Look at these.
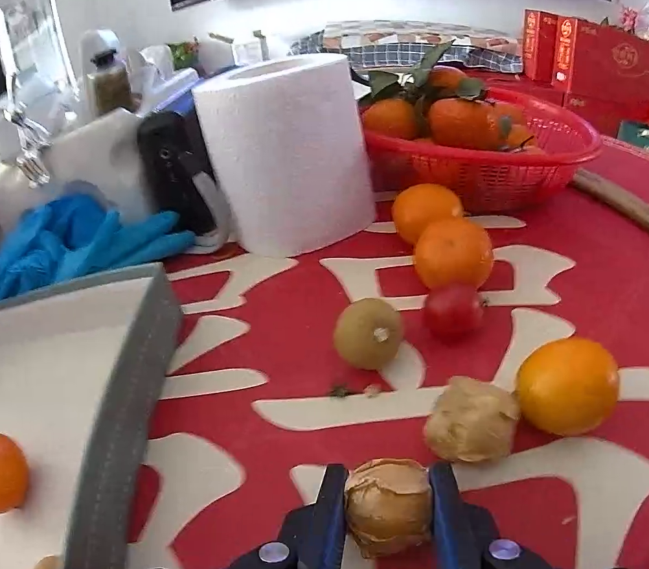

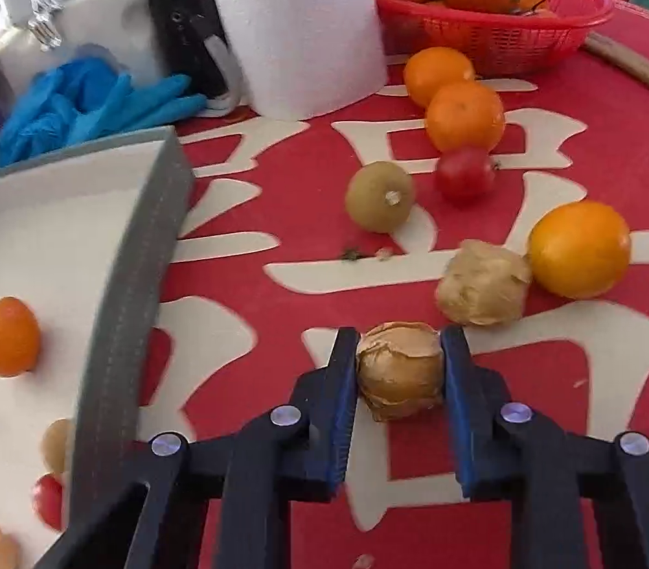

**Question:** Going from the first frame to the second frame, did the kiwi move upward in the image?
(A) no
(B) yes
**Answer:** (B)

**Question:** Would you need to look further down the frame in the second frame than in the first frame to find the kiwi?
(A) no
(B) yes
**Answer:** (A)

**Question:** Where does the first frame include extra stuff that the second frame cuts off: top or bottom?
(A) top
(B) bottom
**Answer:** (A)

